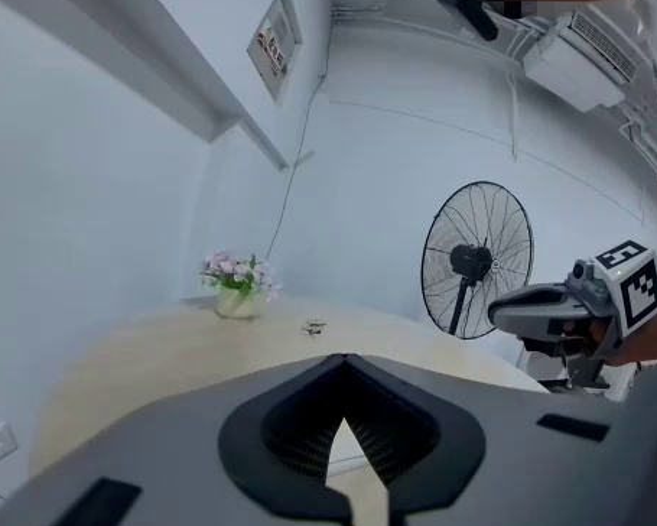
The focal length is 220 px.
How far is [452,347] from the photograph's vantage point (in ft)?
1.997

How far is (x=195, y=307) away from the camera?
0.558 metres

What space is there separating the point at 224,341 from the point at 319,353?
0.669 feet

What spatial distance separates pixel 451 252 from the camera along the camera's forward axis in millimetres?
1011

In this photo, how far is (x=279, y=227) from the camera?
1.614 meters

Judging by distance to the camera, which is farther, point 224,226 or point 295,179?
point 295,179

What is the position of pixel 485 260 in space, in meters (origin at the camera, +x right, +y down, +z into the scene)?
(0.776, -0.001, 0.928)

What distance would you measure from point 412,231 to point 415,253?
0.164m

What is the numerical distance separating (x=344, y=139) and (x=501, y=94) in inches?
62.67

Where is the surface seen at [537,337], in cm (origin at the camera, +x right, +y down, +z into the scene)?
(21.0, 8.0, 16.2)

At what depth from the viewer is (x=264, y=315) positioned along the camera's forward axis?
62.5cm

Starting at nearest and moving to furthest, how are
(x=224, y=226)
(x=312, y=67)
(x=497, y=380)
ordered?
(x=497, y=380), (x=224, y=226), (x=312, y=67)

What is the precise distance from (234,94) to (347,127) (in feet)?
3.455

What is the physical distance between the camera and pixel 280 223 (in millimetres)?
1610

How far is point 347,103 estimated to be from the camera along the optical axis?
148.3 cm

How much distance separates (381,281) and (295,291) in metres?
0.654

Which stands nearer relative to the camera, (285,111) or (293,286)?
(285,111)

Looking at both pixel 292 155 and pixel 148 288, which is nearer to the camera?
pixel 148 288

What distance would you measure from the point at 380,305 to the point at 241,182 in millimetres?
1245

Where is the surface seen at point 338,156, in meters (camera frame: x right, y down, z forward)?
(0.071, -0.804, 1.532)

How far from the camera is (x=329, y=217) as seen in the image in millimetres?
1577

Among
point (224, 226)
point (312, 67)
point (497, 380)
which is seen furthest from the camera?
point (312, 67)

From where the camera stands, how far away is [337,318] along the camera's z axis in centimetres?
73.6
